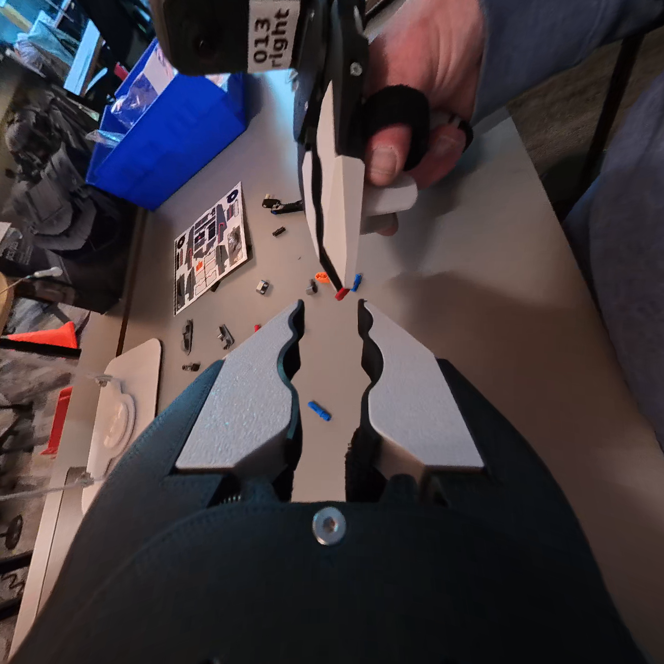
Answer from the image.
Input: Is the surface at [77, 497] further away from the camera than the surface at [525, 388]? Yes or no?
Output: Yes.
Input: Is the surface at [36, 376] further away from the camera than the surface at [659, 39]? Yes or no?
Output: Yes.
Input: Is the surface at [319, 475] further away from the camera than the surface at [307, 93]? Yes or no?
Output: Yes.
Input: How far is the surface at [619, 138] from where the picture was taken, in centimeters?
Output: 14.2
